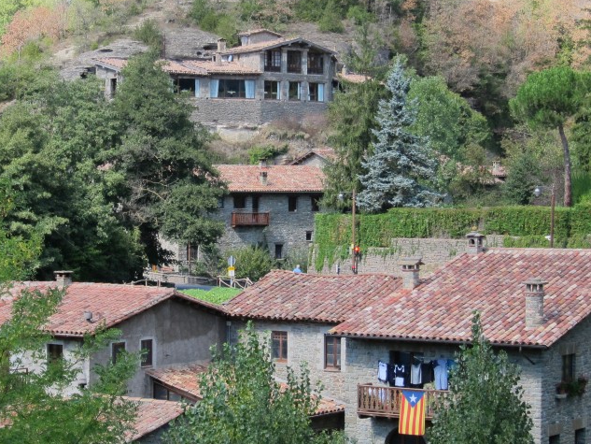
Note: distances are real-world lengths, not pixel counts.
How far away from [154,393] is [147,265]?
23575 millimetres

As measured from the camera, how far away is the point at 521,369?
27043 millimetres

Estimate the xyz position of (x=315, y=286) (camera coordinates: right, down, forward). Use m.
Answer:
(0.54, 1.79, 34.59)

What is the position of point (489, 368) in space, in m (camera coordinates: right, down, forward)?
(3.69, 2.79, 23.80)

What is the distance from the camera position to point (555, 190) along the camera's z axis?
55.7 m

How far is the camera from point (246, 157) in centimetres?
7202

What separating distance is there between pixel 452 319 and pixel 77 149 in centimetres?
2714

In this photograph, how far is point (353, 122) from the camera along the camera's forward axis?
56.7 metres

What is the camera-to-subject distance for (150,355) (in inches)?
1243

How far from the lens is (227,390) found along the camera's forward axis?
22969mm

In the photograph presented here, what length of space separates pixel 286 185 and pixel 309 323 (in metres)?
32.0

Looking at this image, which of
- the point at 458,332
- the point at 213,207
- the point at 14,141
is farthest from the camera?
the point at 213,207

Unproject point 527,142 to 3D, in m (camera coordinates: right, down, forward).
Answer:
(11.95, -4.09, 64.16)

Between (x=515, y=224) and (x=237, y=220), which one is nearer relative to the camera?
(x=515, y=224)

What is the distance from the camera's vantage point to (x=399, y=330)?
95.5 ft

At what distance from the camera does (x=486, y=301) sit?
97.1 ft

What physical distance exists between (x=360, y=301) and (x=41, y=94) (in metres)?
30.2

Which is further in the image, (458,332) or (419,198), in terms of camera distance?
(419,198)

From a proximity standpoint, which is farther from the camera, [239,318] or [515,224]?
[515,224]

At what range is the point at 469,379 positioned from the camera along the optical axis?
931 inches

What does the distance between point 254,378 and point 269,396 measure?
432 mm

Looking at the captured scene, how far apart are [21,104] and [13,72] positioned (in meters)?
24.8

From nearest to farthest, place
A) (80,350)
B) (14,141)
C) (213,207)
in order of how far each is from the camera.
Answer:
1. (80,350)
2. (14,141)
3. (213,207)
